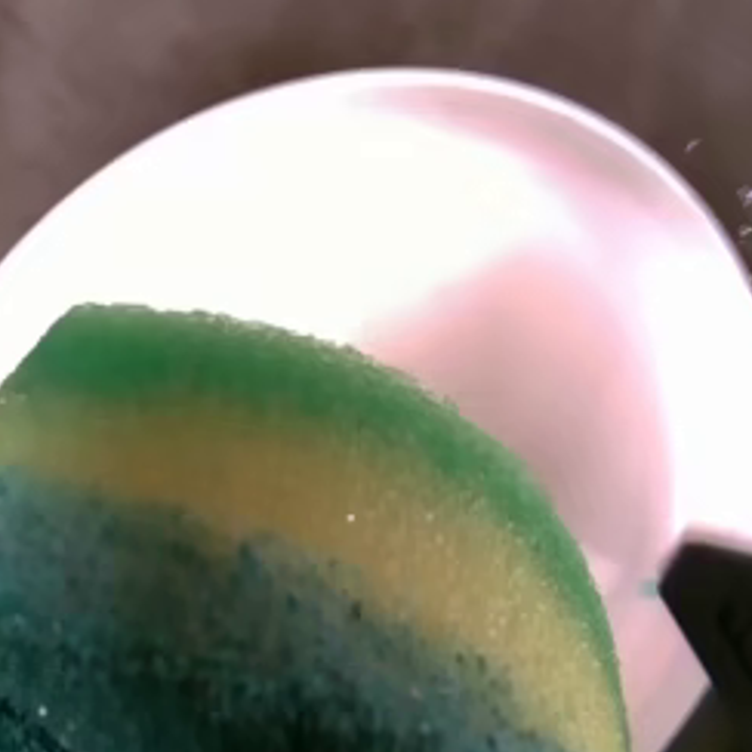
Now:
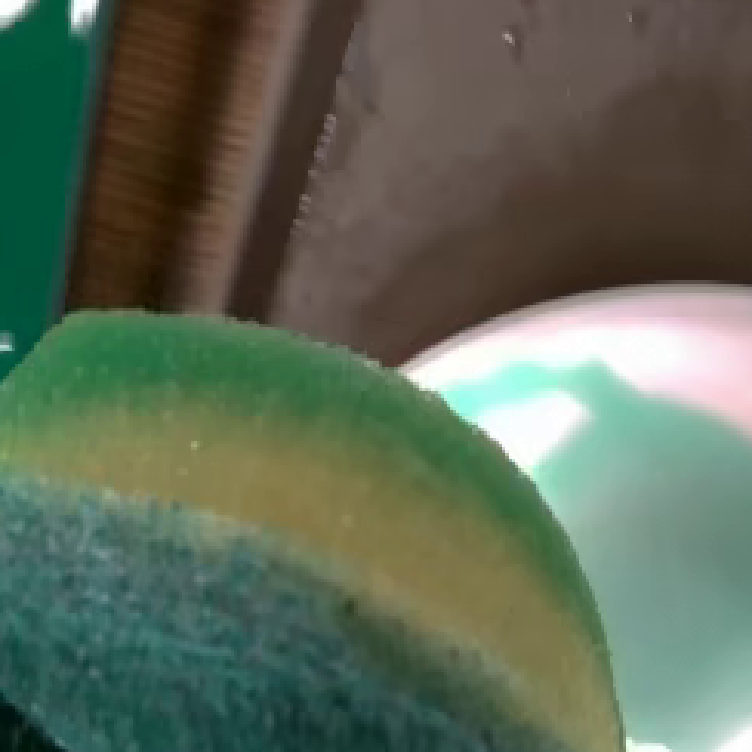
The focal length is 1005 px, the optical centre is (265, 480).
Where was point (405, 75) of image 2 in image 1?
out of view
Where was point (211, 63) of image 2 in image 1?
out of view
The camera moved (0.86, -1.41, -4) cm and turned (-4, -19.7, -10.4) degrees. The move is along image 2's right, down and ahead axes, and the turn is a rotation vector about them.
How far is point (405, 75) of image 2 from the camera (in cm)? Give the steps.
Match in image 1: out of view, so can't triangulate
Depth ~ 19.7 cm
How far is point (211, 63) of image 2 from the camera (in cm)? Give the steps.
Match in image 1: out of view, so can't triangulate
Depth ~ 20.1 cm
